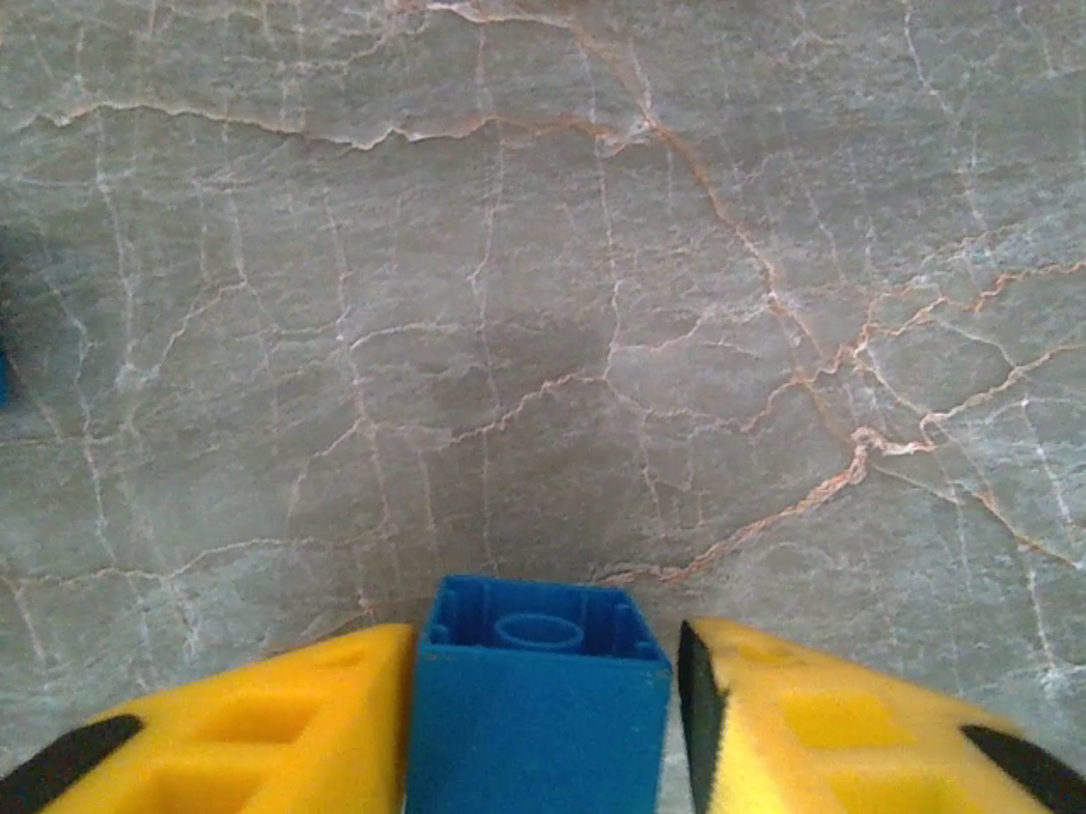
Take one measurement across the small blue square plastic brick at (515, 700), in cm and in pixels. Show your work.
Physical size ≈ 2.9 cm
Opposite edges: (414, 693), (666, 712)
Size in pixels = √((666 - 414)² + (712 - 693)²) = 253 px
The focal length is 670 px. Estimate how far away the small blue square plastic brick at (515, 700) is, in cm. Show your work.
Distance from the camera = focal length · physical size / size in pixels = 670 · 2.9 / 253 = 7.7 cm
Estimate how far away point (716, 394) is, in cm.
11.3
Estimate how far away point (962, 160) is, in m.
0.114
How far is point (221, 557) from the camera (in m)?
0.111
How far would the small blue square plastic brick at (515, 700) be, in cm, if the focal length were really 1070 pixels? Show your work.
Distance from the camera = focal length · physical size / size in pixels = 1070 · 2.9 / 253 = 12.3 cm
